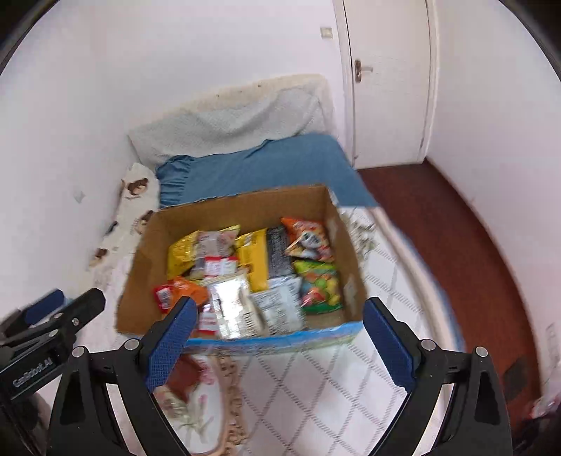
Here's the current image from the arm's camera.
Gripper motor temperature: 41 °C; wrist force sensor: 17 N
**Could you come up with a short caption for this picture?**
A robot gripper reaches toward a box of colorful packaged items in a small white-walled bedroom.

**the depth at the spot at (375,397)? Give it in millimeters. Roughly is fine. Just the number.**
225

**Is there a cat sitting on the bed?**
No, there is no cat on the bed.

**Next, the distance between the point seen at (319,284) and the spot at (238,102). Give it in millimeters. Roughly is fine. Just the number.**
1239

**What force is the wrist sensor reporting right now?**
The wrist force sensor is reporting 17 N.

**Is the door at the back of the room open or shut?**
The door is shut.

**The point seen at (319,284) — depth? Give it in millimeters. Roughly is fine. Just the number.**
317

